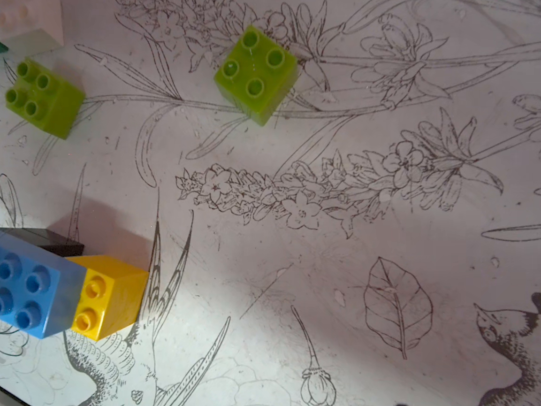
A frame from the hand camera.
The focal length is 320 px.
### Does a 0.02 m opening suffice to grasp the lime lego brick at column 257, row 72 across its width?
no

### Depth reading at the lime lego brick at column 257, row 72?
approx. 0.163 m

